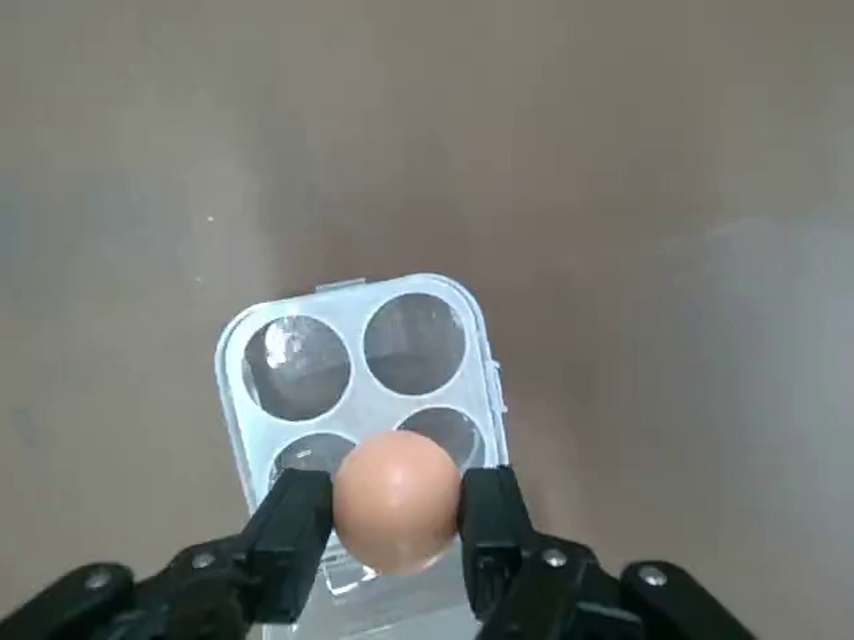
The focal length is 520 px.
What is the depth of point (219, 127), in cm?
21.0
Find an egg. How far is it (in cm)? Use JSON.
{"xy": [395, 490], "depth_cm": 12.2}
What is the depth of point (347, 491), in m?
0.13
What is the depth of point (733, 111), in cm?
25.0
